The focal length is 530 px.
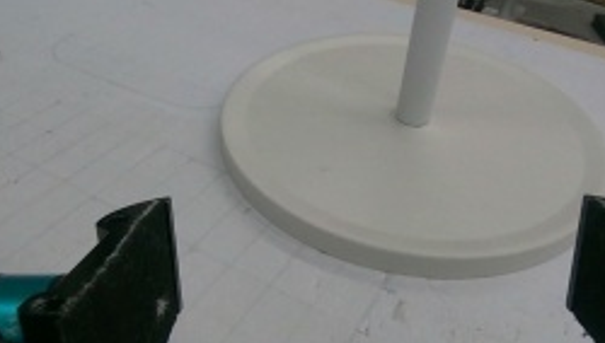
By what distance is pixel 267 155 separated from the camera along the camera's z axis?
25.7cm

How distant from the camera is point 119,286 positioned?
0.249ft

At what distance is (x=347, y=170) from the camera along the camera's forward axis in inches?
9.86

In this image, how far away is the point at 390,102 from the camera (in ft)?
0.984

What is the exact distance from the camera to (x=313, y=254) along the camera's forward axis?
0.733 ft

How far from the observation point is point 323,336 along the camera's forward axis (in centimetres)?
19.1

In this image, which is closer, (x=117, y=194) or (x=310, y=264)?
(x=310, y=264)

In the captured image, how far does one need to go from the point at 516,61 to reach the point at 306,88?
16.8 cm

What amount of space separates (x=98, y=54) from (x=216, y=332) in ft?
0.779

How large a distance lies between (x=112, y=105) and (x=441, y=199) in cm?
19.3

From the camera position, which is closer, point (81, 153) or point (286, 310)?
point (286, 310)

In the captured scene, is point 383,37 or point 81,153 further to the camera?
point 383,37

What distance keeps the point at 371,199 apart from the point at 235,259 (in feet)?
0.215

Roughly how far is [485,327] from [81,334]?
16.9 centimetres

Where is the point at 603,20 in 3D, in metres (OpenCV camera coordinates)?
(1.170, -0.585, 2.037)

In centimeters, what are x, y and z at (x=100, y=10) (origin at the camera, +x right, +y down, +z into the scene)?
(-15.3, -12.1, 41.2)

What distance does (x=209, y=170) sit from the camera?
0.265 meters

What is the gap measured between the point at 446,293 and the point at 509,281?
2.9 centimetres

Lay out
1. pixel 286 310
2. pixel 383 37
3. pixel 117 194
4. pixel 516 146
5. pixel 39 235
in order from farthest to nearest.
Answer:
pixel 383 37 > pixel 516 146 > pixel 117 194 > pixel 39 235 > pixel 286 310

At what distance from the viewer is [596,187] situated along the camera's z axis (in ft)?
0.811

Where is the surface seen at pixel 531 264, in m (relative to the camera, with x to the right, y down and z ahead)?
(0.098, 0.040, 0.220)

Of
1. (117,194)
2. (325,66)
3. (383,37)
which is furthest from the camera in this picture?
(383,37)

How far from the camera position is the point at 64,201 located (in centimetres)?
24.3
